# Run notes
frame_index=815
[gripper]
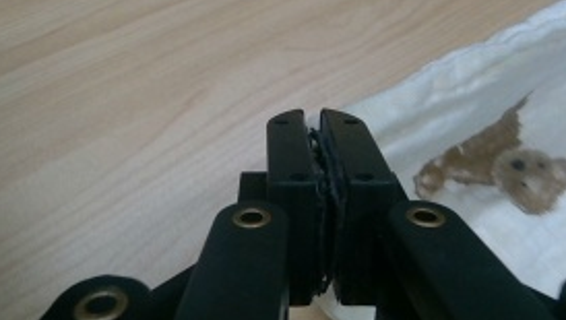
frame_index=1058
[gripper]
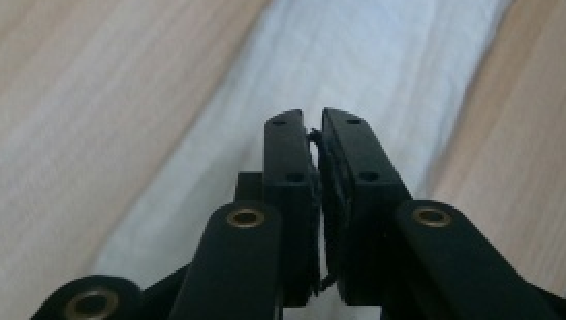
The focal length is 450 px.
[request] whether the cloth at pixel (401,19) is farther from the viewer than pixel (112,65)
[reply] yes
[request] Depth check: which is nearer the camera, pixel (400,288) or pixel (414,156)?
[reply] The nearer one is pixel (400,288).
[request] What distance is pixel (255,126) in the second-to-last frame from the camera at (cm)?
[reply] Approximately 19.5 cm.
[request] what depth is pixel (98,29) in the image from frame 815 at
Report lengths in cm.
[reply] Close to 21.6 cm.
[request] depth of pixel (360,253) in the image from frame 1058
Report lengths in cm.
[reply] Somewhere near 8.2 cm.
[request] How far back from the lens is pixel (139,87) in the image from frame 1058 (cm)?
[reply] It's roughly 13.6 cm from the lens.
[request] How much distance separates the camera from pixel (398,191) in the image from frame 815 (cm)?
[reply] It's about 8.4 cm away.
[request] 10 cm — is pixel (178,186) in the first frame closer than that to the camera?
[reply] no
